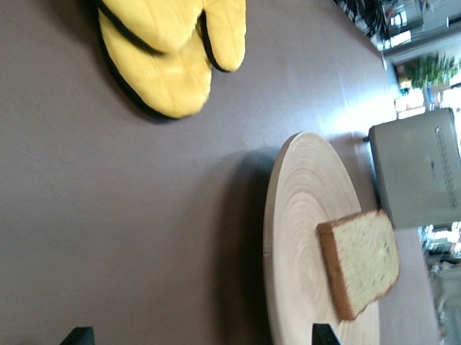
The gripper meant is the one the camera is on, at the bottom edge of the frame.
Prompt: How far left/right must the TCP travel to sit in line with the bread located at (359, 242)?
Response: 0.175 meters to the right

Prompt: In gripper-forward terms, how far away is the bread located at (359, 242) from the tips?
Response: about 0.297 meters

